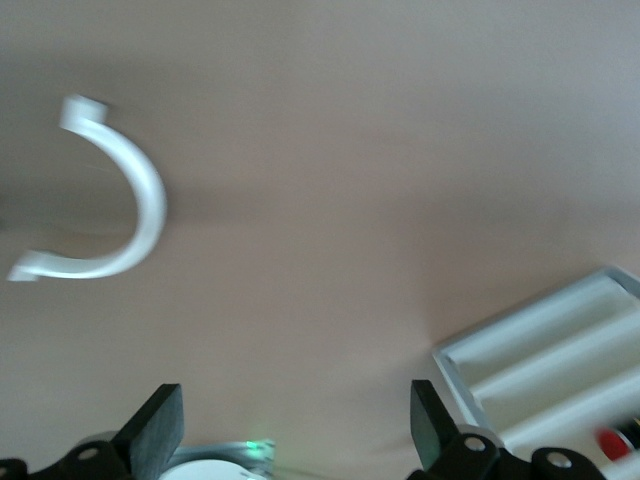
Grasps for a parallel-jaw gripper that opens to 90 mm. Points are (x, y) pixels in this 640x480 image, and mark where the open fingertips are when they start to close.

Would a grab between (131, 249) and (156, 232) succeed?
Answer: No

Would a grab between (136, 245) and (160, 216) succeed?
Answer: No

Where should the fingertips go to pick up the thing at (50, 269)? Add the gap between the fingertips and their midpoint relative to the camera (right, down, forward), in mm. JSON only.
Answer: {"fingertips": [[127, 222], [168, 239]], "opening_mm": 44, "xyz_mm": [-182, -14, 402]}

